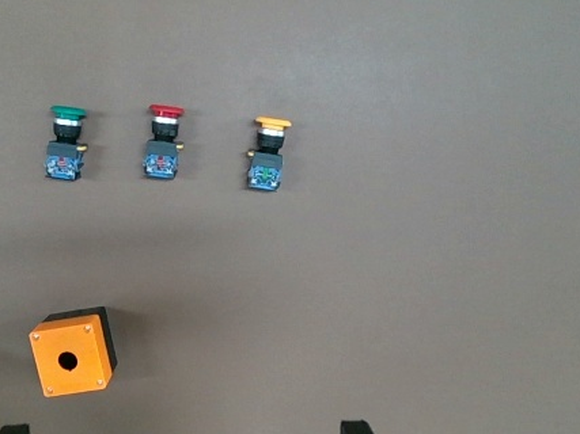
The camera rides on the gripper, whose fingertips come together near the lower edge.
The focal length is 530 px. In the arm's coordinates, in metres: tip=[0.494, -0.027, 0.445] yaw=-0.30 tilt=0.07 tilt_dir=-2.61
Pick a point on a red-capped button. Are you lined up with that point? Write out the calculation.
Red-capped button: pixel (160, 110)
Spot straight below the gripper: (226, 226)
Error right in the picture ≈ -0.068 m
Error up in the picture ≈ 0.130 m
Picture right, in the arm's axes = (cos(yaw), sin(yaw)) = (cos(-0.30), sin(-0.30)) = (0.955, -0.296)
Picture up, in the arm's axes = (-sin(yaw), cos(yaw)) = (0.296, 0.955)
Move = error right * picture right + error up * picture up = -0.068 * (0.955, -0.296) + 0.130 * (0.296, 0.955) = (-0.026, 0.144) m
New position = tip + move = (0.494, -0.027) + (-0.026, 0.144) = (0.468, 0.117) m
Distance to move = sqrt((-0.026)^2 + 0.144^2) = 0.146 m
Lined up (within 0.02 m)? 0.146 >= 0.02, so no
